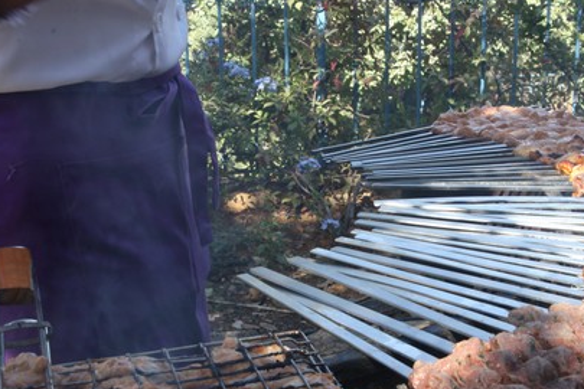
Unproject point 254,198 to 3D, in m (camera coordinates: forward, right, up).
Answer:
(8.33, -0.31, -0.03)

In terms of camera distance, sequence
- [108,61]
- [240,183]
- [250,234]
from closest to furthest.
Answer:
[108,61] → [250,234] → [240,183]

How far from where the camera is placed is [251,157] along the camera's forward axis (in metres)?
8.80

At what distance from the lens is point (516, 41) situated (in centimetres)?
894

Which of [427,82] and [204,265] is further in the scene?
[427,82]

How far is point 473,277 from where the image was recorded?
329 cm

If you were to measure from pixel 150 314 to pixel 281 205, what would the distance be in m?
5.35

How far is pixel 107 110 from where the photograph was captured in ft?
9.12

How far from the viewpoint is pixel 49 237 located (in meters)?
2.78

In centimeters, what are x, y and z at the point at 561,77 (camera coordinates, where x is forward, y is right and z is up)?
(949, 261, 114)

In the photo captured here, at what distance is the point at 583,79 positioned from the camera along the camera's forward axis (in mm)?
9194

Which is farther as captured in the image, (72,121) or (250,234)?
(250,234)

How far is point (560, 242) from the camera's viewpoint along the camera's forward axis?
3.53 meters

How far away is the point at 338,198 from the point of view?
8.10 meters

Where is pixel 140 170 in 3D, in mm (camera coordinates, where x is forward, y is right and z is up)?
(2874, -434, 67)

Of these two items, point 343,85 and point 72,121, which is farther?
point 343,85

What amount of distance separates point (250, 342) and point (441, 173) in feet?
8.05

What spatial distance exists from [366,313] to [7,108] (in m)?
1.21

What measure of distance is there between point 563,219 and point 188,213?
5.17 ft

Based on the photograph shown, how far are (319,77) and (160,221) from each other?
6.24 metres

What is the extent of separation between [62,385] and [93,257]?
67cm

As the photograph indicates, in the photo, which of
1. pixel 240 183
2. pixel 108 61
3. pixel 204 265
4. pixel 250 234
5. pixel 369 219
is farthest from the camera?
pixel 240 183

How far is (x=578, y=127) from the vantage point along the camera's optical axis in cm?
547
